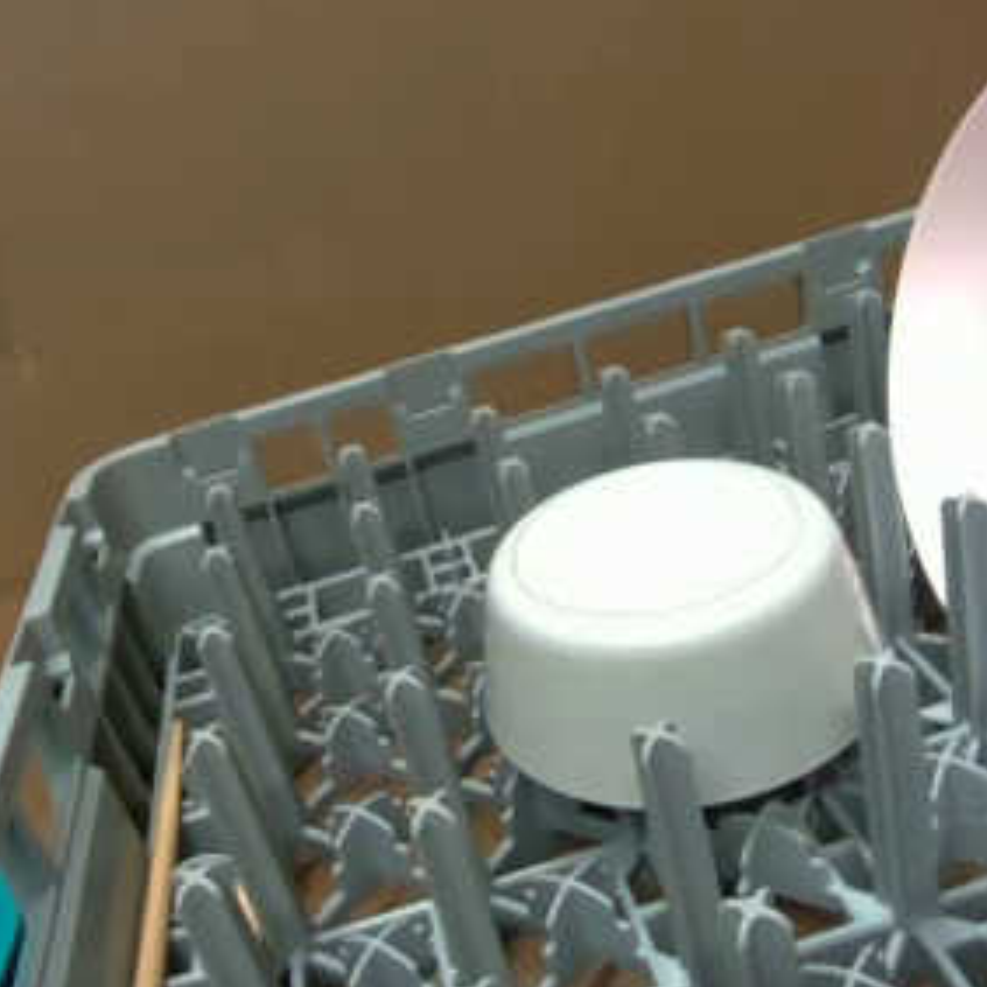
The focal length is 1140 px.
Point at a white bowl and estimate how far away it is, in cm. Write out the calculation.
Location: (677, 596)
Edge pixels: (488, 641), (872, 624)
Span in the image = √((872 - 488)² + (641 - 624)²) = 384 px
True span ≈ 10.1 cm
Distance = focal length · true span / span in the image = 1140 · 10.1 / 384 = 30.0 cm
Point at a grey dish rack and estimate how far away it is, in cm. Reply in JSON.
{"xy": [838, 869], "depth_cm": 30.1}
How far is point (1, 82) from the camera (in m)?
0.53
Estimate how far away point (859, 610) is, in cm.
29.6
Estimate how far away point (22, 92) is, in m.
0.53
